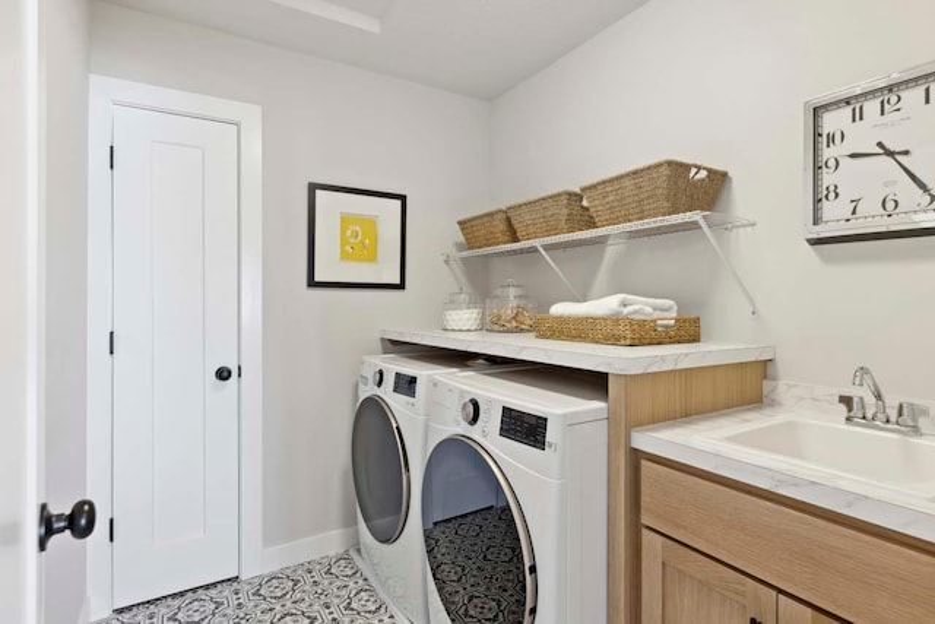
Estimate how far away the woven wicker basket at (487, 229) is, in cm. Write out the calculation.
Endpoints: (462, 236), (511, 223)
True size ≈ 25.4 cm
Apparent size = √((511 - 462)² + (236 - 223)²) = 51 px
Focal length ≈ 490 px
Depth = focal length × true size / apparent size = 490 × 25.4 / 51 = 244.0 cm
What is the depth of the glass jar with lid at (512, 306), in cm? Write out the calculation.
Endpoints: (509, 279), (509, 332)
True size ≈ 24.3 cm
Apparent size = 332 - 279 = 53 px
Depth = focal length × true size / apparent size = 490 × 24.3 / 53 = 224.7 cm
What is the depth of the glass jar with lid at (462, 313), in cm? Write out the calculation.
Endpoints: (442, 311), (483, 311)
True size ≈ 19.6 cm
Apparent size = 483 - 442 = 41 px
Depth = focal length × true size / apparent size = 490 × 19.6 / 41 = 234.2 cm
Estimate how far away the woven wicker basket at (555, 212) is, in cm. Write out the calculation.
Endpoints: (512, 228), (587, 207)
True size ≈ 32.7 cm
Apparent size = √((587 - 512)² + (228 - 207)²) = 78 px
Depth = focal length × true size / apparent size = 490 × 32.7 / 78 = 205.4 cm
